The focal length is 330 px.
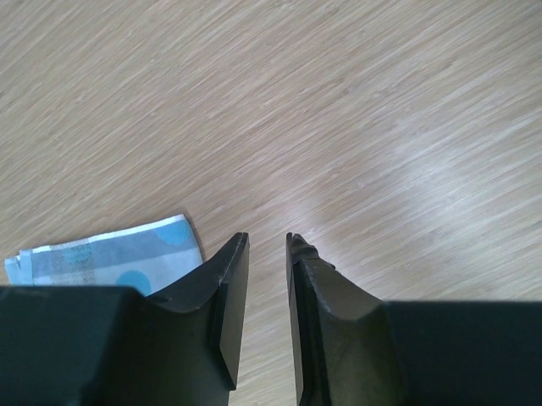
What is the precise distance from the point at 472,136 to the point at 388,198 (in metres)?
0.092

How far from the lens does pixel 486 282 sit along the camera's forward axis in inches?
11.99

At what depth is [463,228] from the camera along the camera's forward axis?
0.305 m

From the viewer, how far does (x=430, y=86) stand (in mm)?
302

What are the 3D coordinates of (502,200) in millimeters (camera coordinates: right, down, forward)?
(208, -2, 296)

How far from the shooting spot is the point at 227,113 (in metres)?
0.346

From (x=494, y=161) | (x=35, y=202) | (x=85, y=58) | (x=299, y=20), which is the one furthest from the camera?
(x=35, y=202)

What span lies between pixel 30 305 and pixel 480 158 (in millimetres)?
343

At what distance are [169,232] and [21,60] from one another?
0.939ft

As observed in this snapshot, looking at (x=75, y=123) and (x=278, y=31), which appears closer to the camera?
(x=278, y=31)

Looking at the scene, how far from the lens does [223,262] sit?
0.350ft

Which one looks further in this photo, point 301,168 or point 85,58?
point 85,58

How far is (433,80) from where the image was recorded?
11.86 inches

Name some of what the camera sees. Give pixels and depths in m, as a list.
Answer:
- blue towel (109, 254): 0.372 m

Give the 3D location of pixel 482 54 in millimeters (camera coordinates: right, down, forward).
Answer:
(186, -132, 291)

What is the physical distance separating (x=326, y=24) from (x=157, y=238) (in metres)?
0.278

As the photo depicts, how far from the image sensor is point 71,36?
0.381 metres

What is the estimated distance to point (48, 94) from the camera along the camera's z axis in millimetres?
394
